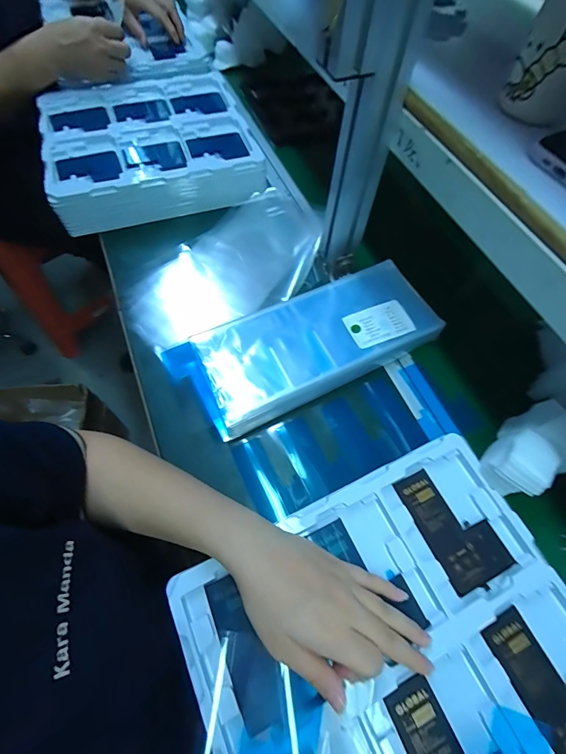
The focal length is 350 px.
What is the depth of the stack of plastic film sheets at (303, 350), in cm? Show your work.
Opposite edges: (198, 397), (412, 287)
Actual size ≈ 30.5 cm
Apparent size = sqrt((412 - 198)^2 + (397 - 287)^2) = 241 px
Distance from the camera = focal length * actual size / apparent size = 350 * 30.5 / 241 = 44.3 cm
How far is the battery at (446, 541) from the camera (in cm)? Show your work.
Opposite edges: (417, 472), (487, 588)
Actual size ≈ 13.2 cm
Apparent size = sqrt((487 - 417)^2 + (588 - 472)^2) = 135 px
Distance from the camera = focal length * actual size / apparent size = 350 * 13.2 / 135 = 34.2 cm
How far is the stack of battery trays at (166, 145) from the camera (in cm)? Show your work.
Opposite edges: (44, 188), (262, 152)
Actual size ≈ 38.1 cm
Apparent size = sqrt((262 - 44)^2 + (188 - 152)^2) = 221 px
Distance from the camera = focal length * actual size / apparent size = 350 * 38.1 / 221 = 60.3 cm
